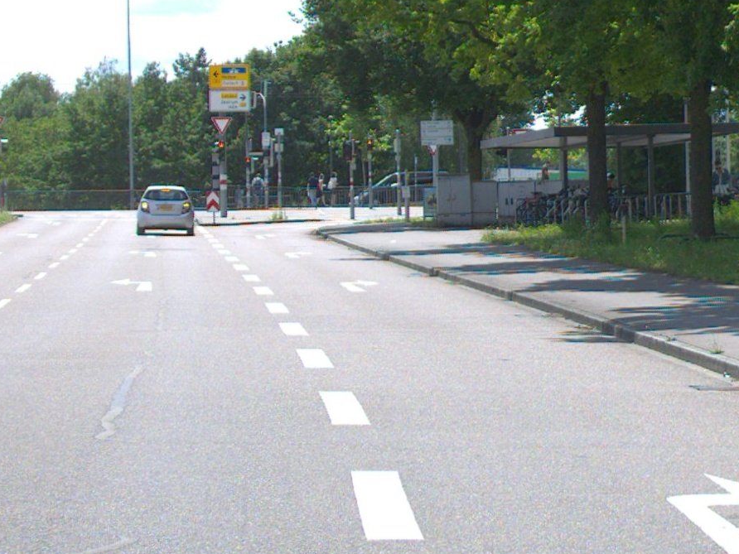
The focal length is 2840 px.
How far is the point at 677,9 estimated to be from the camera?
4785 cm

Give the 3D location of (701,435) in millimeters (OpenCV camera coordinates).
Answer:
(2100, 1002, 17924)

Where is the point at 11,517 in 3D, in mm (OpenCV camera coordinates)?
(-1660, 1104, 13292)

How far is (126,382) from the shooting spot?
22118 mm

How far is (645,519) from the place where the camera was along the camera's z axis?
1336 cm

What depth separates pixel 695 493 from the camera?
1442 centimetres

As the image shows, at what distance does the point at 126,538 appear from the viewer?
12.4 meters

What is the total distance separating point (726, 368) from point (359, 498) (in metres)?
11.2

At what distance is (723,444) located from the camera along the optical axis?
1725cm

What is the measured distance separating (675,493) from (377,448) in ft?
9.06

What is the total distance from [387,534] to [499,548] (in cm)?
74

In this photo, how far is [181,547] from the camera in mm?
12130

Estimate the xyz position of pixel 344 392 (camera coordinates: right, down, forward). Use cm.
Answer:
(-19, 86, 2135)

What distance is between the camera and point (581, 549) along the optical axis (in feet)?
39.9

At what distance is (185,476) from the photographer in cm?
1500
